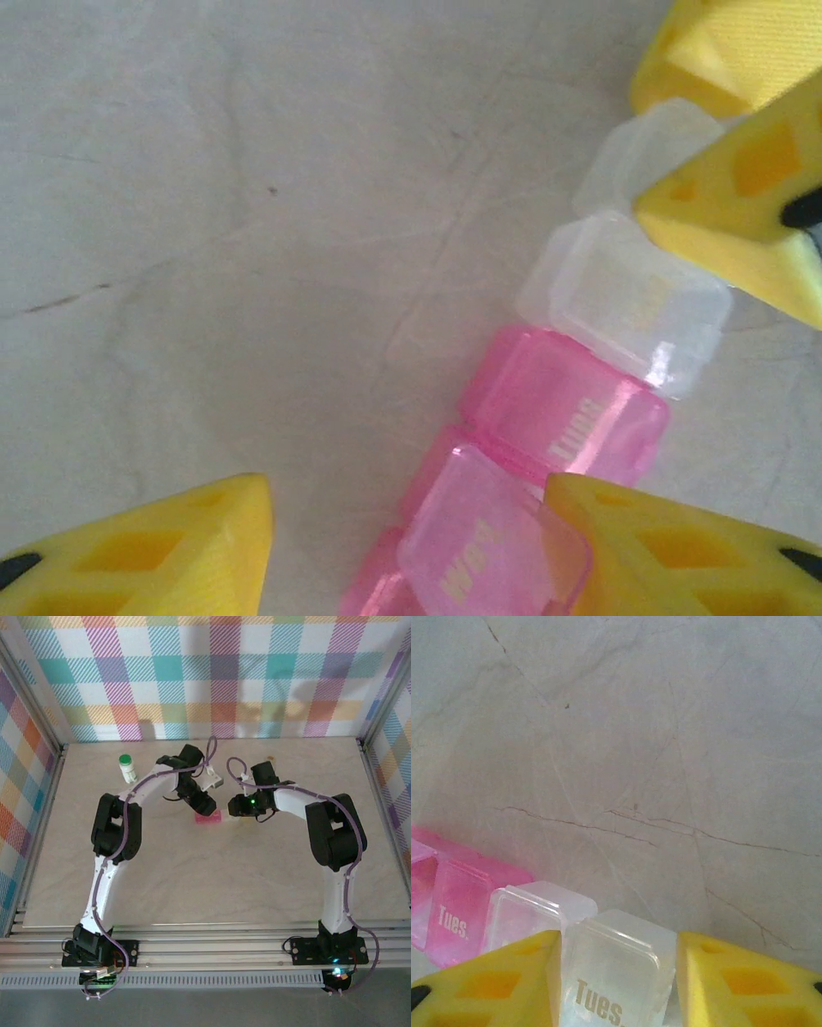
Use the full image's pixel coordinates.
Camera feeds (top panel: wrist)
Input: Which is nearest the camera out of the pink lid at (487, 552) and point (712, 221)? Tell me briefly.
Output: Point (712, 221), by the look of it.
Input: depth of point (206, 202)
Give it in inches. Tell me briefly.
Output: I'd say 4.4 in.
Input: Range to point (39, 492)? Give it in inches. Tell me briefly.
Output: About 4.3 in from the camera.
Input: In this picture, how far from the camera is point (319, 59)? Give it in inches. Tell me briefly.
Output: The depth is 4.6 in.
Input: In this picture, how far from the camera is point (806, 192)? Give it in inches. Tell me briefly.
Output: 2.7 in from the camera.
